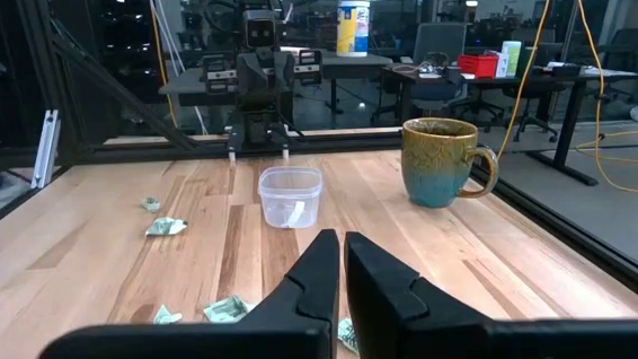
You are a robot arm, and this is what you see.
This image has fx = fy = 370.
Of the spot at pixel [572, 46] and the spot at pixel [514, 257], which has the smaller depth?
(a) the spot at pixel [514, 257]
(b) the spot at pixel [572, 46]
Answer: (a) the spot at pixel [514, 257]
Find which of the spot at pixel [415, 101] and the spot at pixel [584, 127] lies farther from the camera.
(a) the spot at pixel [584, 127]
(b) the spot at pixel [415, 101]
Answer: (a) the spot at pixel [584, 127]
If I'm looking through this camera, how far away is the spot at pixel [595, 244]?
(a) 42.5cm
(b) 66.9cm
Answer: (a) 42.5cm
